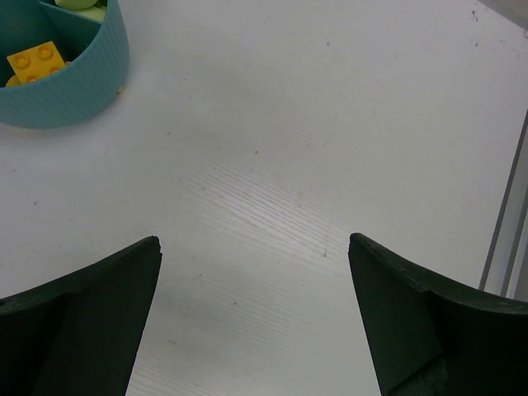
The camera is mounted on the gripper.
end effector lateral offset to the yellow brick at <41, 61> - left 15.1 cm
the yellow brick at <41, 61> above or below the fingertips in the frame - above
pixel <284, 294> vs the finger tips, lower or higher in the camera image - lower
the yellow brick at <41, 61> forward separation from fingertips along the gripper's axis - 14.0 cm
